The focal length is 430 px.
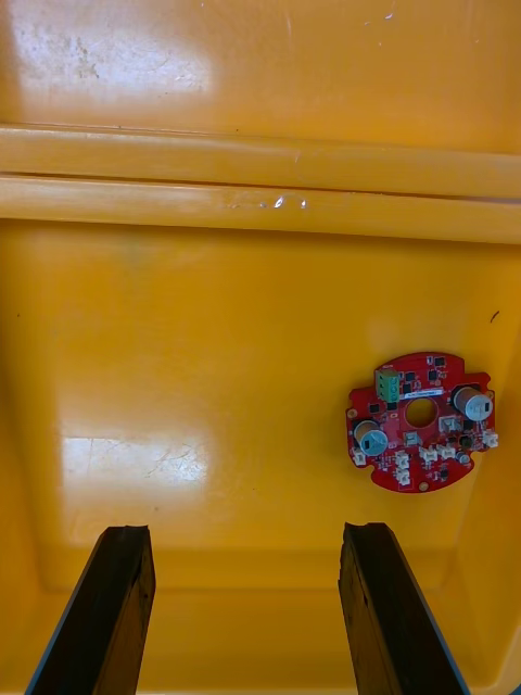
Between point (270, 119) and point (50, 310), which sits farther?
point (50, 310)

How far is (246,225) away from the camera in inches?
6.26

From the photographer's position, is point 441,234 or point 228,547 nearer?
point 441,234

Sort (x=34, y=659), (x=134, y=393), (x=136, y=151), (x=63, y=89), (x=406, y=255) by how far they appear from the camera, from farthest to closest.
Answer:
(x=34, y=659) → (x=134, y=393) → (x=406, y=255) → (x=63, y=89) → (x=136, y=151)

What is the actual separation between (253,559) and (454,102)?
1.006 feet

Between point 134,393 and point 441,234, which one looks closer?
point 441,234

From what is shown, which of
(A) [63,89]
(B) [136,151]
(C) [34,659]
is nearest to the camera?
(B) [136,151]

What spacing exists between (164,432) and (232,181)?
0.167 metres

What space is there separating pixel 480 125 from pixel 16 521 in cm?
35.0

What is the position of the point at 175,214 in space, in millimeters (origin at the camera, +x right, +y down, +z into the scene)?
(-28, -45, 157)

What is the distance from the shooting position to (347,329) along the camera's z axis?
0.244 metres

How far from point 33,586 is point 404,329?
1.000 feet

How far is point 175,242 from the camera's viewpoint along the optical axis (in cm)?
22.3

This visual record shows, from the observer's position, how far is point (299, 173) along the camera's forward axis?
15.2 centimetres

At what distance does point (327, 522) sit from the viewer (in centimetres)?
29.5

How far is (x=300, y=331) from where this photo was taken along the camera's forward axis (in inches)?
9.59

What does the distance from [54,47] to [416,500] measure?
1.090 ft

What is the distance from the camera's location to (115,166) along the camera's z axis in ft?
0.490

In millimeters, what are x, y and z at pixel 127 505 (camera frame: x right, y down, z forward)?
(-82, 112, 283)

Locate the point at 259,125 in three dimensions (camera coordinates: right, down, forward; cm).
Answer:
(0.5, -10.2, 20.5)

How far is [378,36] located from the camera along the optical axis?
7.62 inches

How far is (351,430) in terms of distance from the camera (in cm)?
25.7

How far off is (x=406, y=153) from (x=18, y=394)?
0.784 ft
